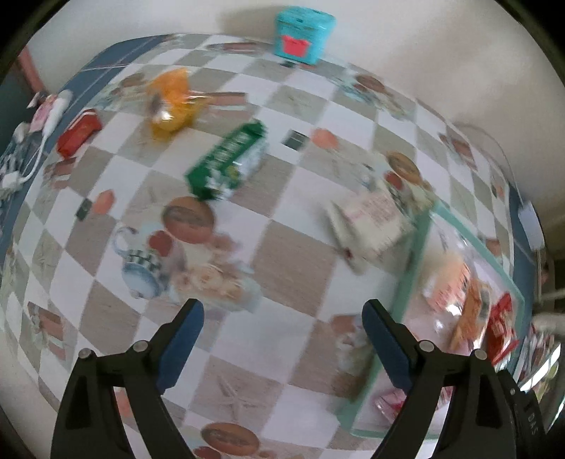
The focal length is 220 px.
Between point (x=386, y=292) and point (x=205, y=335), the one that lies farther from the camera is point (x=386, y=292).
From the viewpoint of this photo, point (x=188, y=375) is 14.0 centimetres away.
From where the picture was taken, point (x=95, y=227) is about 15.7 centimetres away.
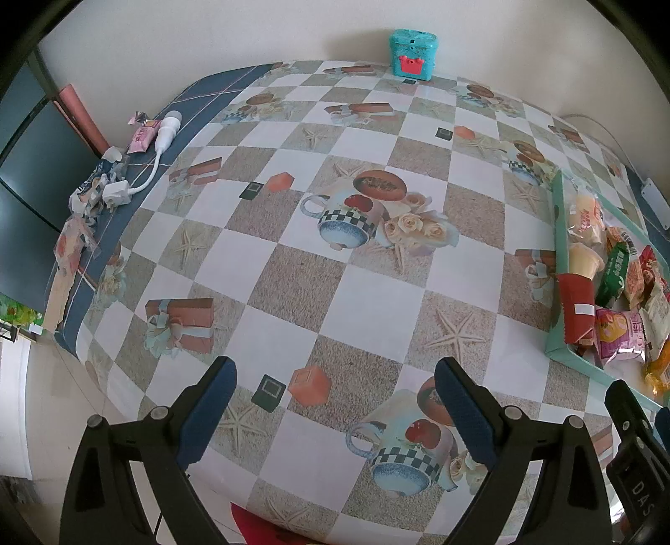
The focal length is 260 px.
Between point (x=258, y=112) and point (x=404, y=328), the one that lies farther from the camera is point (x=258, y=112).
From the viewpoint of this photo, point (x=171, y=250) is 23.9 centimetres away.
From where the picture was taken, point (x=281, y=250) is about 22.1 centimetres away.
